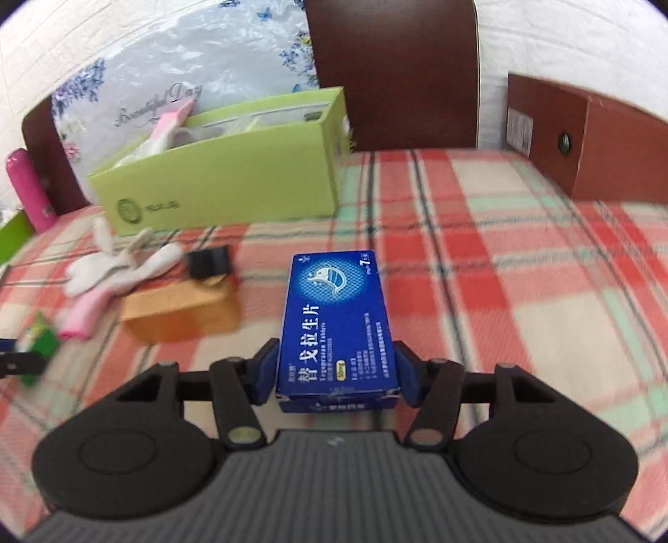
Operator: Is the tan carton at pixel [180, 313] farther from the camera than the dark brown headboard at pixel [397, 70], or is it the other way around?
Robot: The dark brown headboard
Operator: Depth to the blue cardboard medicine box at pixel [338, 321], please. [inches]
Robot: 5.4in
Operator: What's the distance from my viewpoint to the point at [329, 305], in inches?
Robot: 5.7in
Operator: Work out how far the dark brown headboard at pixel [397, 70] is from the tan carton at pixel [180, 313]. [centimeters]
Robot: 36.0cm
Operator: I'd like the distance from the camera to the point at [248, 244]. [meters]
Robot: 0.264m
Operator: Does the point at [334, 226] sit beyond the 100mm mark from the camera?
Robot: Yes
